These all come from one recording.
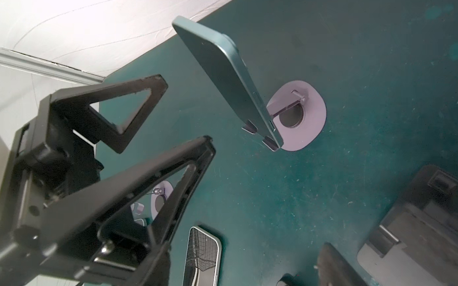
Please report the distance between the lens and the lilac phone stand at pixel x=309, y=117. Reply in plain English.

I'd say 27.2 cm.

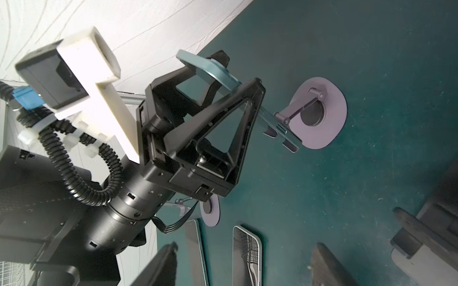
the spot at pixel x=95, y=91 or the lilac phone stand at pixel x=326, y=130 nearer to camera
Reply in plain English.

Pretty sure it's the spot at pixel x=95, y=91.

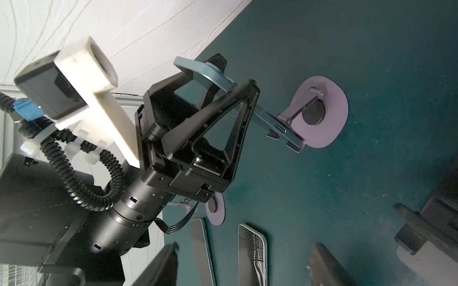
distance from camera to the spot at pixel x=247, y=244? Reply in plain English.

Approximately 40.6 cm.

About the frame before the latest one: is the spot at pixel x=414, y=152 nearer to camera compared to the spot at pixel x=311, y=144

Yes

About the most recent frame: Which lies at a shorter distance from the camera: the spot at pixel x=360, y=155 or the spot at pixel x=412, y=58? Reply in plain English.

Going with the spot at pixel x=412, y=58.

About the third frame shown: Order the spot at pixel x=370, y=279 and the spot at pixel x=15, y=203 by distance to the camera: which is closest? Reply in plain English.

The spot at pixel x=15, y=203 sits closer.

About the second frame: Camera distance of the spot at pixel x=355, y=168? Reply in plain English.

It's roughly 24.4 cm from the lens.

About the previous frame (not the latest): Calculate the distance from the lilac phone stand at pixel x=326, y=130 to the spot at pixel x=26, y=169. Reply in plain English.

Approximately 28.7 cm.

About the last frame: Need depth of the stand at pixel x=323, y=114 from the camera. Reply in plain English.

Roughly 27.1 cm from the viewpoint.

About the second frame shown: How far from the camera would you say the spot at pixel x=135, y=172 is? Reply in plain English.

Maybe 19.3 cm.

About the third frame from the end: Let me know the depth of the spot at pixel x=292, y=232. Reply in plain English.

Roughly 27.9 cm.

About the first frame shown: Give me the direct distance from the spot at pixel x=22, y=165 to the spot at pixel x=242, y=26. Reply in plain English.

Roughly 33.0 cm.

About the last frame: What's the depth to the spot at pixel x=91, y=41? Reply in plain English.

Its depth is about 15.4 cm.

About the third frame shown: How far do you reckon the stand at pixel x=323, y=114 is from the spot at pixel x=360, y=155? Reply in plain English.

They're about 6.2 cm apart.

